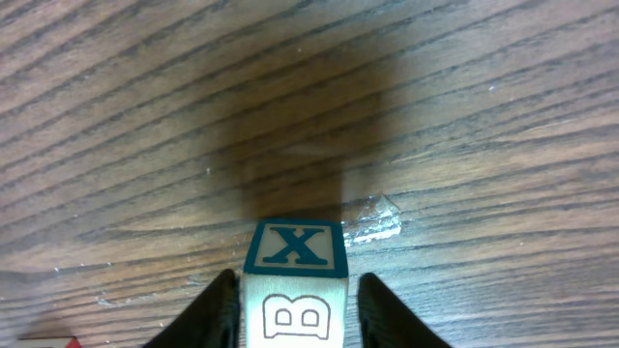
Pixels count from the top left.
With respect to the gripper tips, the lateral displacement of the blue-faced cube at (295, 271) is 0.003 metres to the left.
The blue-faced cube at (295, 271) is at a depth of 0.083 metres.
